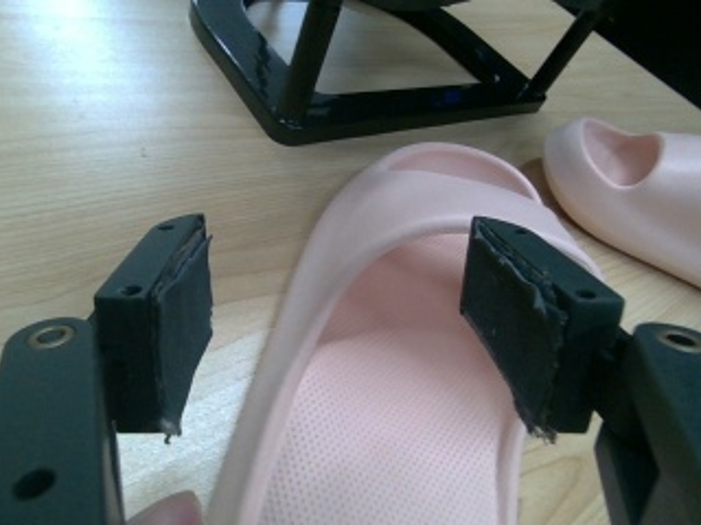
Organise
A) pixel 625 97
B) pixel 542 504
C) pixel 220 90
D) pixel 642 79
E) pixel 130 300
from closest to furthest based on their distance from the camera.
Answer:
pixel 130 300
pixel 542 504
pixel 220 90
pixel 625 97
pixel 642 79

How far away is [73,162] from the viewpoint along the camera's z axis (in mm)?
202

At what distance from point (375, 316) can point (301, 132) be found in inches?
4.72

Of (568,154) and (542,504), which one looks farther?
(568,154)

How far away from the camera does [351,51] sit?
0.367 m

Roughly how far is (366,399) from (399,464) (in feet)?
0.083

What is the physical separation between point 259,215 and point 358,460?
0.382 ft

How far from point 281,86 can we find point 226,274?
138 millimetres

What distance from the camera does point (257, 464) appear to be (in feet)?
0.475

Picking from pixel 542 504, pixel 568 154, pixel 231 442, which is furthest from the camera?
pixel 568 154

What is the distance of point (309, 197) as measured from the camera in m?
0.243

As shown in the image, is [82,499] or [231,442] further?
[231,442]

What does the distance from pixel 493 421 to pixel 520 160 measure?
0.715 ft

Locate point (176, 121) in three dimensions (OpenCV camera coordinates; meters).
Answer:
(-0.093, -0.075, 0.245)

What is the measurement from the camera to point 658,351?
0.071m

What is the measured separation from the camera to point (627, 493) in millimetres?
71

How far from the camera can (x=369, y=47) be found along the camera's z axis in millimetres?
381

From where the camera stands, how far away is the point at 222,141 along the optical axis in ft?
0.810

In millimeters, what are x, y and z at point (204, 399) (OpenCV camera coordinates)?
(-51, 48, 162)

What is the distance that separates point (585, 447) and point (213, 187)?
7.90 inches

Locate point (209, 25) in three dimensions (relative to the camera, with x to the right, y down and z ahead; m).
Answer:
(-0.091, -0.153, 0.295)

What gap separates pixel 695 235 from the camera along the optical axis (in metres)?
0.299

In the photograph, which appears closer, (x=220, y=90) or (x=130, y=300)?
(x=130, y=300)
